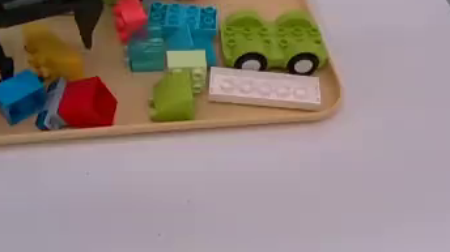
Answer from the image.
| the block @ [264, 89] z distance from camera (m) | 0.441 |
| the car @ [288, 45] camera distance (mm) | 463 |
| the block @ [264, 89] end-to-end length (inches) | 3.8 |
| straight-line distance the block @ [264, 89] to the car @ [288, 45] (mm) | 52 |
